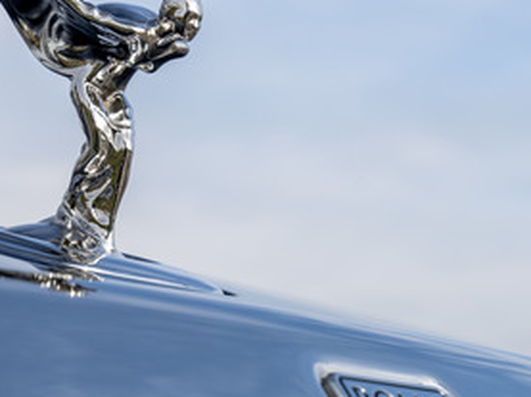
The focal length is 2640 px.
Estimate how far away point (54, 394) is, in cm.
66.4
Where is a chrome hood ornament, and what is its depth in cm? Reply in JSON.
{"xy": [94, 89], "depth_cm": 84.4}
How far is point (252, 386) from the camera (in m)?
0.71
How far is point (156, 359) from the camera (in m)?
0.69
